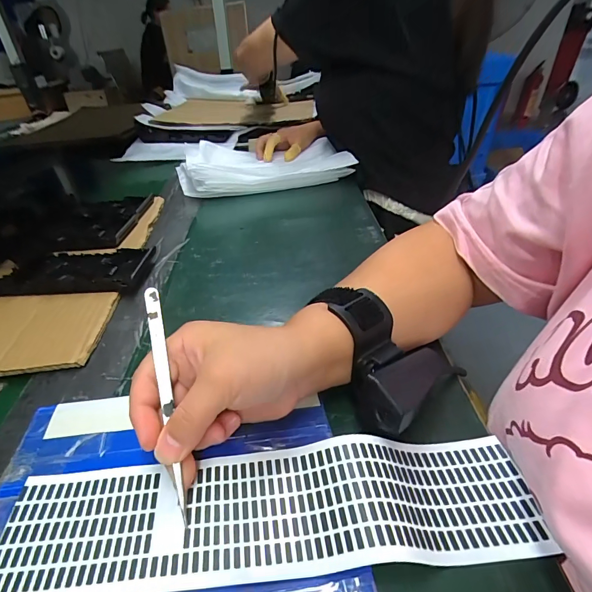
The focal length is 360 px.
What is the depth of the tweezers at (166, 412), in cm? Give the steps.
Edges: (151, 286), (182, 518)
Real size parallel to the image plane: about 13.5 cm
Size in pixels = sqrt((182 - 151)^2 + (518 - 286)^2) = 234 px
Depth = focal length * real size / size in pixels = 360 * 13.5 / 234 = 20.8 cm
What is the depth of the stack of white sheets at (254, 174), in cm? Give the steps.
Edges: (176, 169), (356, 164)
Real size parallel to the image plane: about 33.8 cm
Size in pixels = sqrt((356 - 176)^2 + (169 - 164)^2) = 180 px
Depth = focal length * real size / size in pixels = 360 * 33.8 / 180 = 67.6 cm
